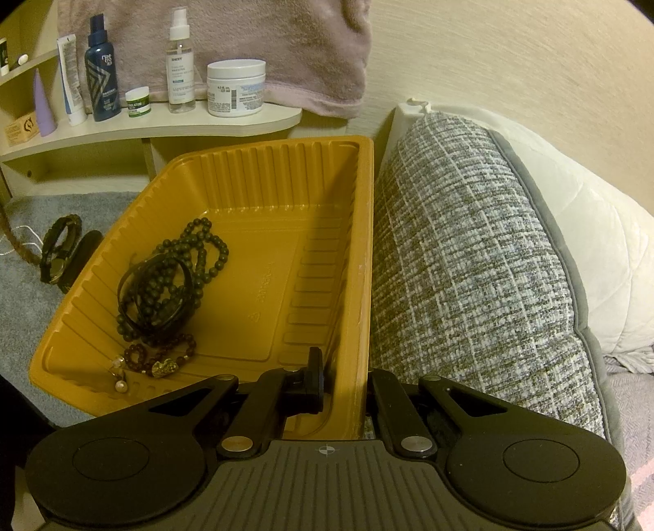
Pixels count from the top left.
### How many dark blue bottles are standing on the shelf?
There is one dark blue bottle on the shelf.

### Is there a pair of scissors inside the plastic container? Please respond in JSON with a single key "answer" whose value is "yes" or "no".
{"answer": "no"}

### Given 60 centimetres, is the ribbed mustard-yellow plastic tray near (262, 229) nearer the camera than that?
yes

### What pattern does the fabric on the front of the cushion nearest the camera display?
The fabric displays a woven, tweed-like pattern of dark and light grey crossed by pale lines.

